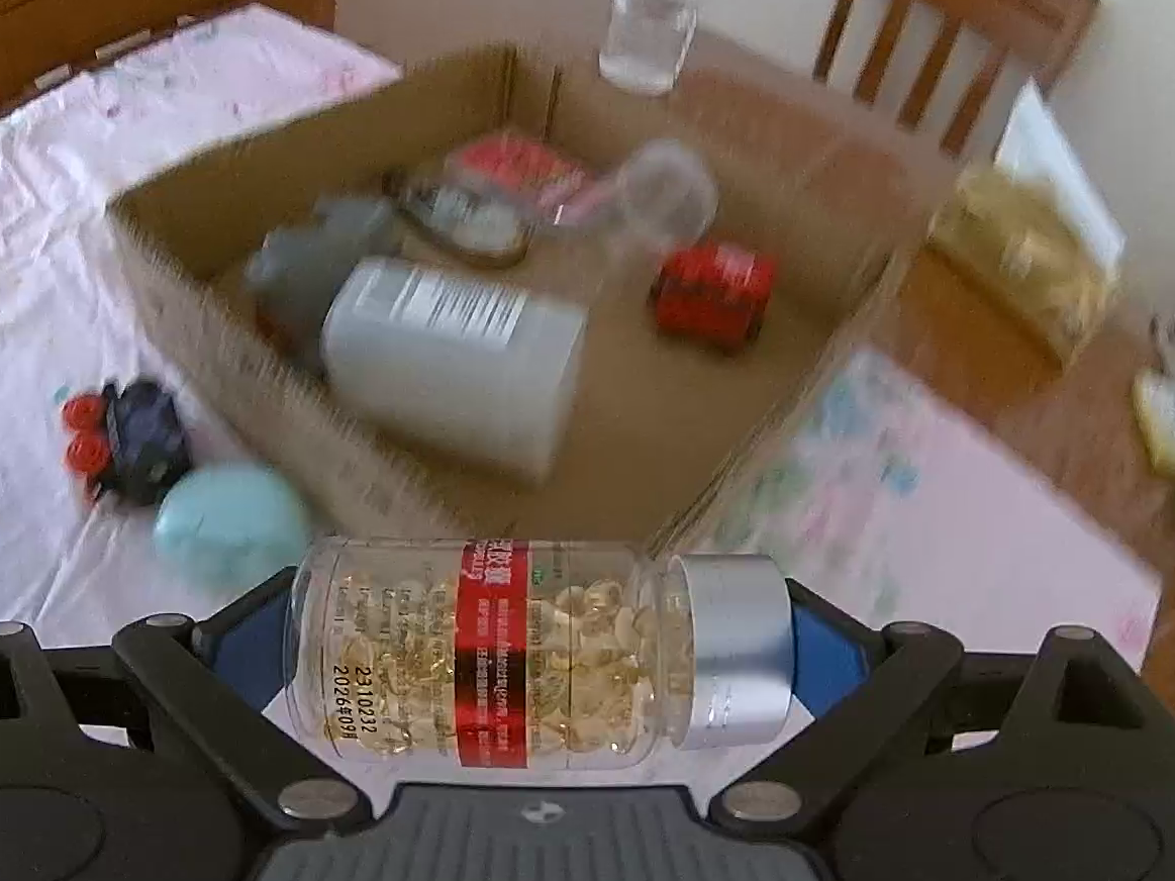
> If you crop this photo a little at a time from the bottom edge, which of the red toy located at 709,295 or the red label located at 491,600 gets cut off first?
the red label
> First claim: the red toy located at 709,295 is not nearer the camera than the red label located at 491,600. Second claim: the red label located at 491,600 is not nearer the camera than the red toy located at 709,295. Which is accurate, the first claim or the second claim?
the first claim
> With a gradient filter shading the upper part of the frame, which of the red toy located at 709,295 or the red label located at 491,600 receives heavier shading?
the red toy
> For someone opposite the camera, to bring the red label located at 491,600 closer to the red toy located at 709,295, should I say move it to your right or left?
left
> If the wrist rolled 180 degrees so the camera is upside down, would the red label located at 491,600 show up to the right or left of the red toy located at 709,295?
right
